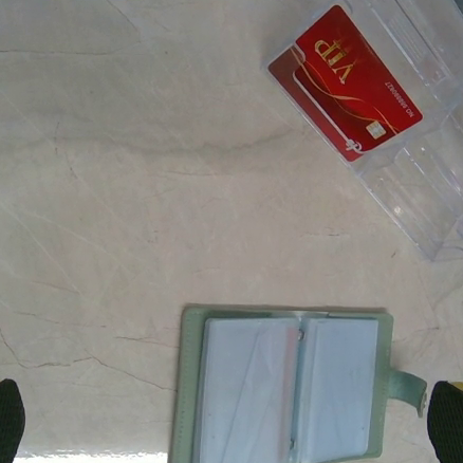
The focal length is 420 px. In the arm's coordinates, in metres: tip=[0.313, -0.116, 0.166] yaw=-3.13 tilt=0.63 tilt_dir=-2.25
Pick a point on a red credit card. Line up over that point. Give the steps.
Red credit card: pixel (330, 72)
Where the gripper would land: (109, 316)
Offset right in the image ≈ 0.123 m
Offset up in the image ≈ 0.143 m
Image right, in the arm's axes = (cos(yaw), sin(yaw)) = (cos(-3.13), sin(-3.13)) = (-1.000, -0.012)
Image up, in the arm's axes = (-sin(yaw), cos(yaw)) = (0.012, -1.000)
Move = offset right × image right + offset up × image up = 0.123 × (-1.000, -0.012) + 0.143 × (0.012, -1.000) = (-0.121, -0.144) m
Target = tip + move = (0.313, -0.116) + (-0.121, -0.144) = (0.192, -0.260) m
Distance to move = √((-0.121)² + (-0.144)²) = 0.188 m
Lined up before moving (within 0.02 m)? 0.188 ≥ 0.02, so no
